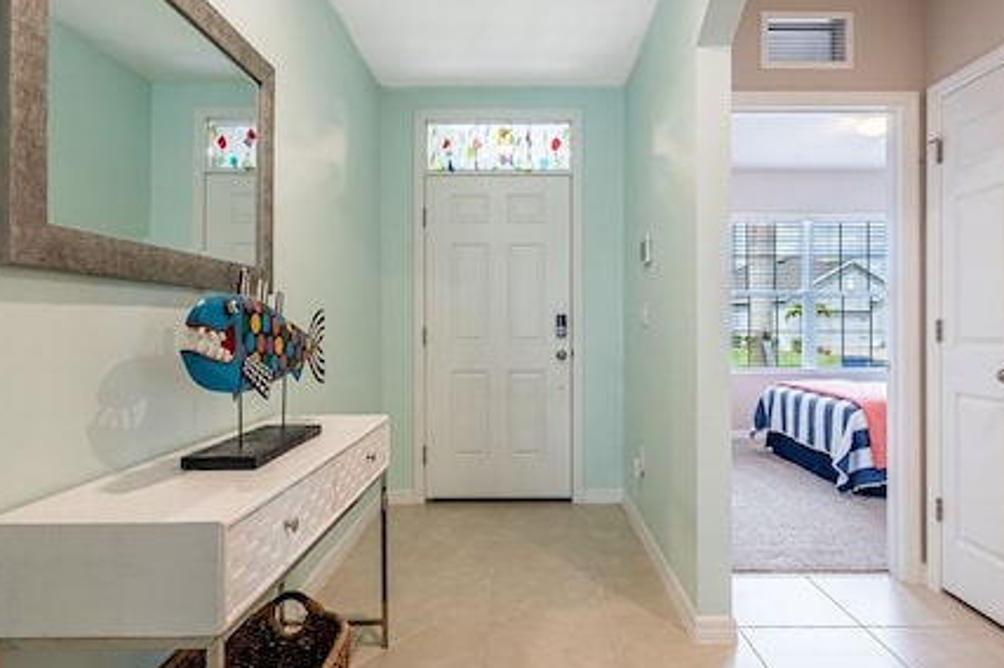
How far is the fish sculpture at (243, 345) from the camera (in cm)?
140.5
